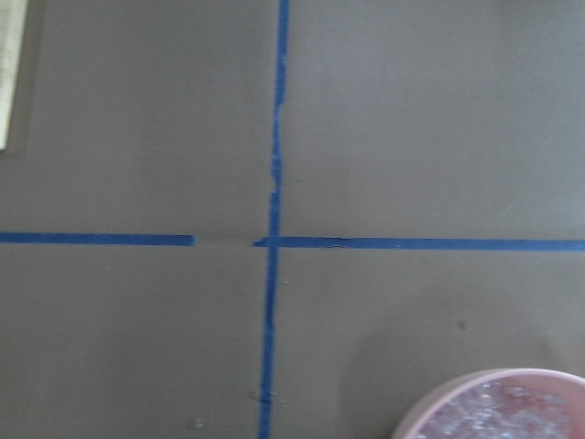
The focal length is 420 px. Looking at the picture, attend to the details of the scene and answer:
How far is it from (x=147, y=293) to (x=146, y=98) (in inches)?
7.25

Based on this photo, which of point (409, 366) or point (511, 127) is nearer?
point (409, 366)

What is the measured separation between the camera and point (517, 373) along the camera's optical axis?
284mm

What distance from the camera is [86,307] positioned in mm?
377

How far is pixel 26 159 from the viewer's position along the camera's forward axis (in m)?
0.395

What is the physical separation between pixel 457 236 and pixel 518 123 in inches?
4.96

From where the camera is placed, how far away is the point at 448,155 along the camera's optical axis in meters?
0.400

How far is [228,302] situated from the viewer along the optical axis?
1.244 ft

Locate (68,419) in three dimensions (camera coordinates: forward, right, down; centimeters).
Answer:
(36.4, -19.5, 17.4)

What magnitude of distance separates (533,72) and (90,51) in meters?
0.433

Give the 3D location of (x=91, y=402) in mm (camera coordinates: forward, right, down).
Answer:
(366, -175, 160)

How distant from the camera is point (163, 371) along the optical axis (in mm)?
370

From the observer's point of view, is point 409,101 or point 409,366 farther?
point 409,101

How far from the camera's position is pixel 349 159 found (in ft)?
1.306

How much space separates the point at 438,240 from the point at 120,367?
0.306 meters

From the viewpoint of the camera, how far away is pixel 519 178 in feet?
1.303

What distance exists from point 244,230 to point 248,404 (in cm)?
15.3

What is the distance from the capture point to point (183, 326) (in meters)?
0.376

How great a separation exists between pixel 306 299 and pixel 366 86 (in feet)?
0.692

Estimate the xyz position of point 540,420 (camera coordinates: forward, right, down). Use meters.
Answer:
(0.329, 0.193, 0.158)

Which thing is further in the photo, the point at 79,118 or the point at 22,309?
the point at 79,118
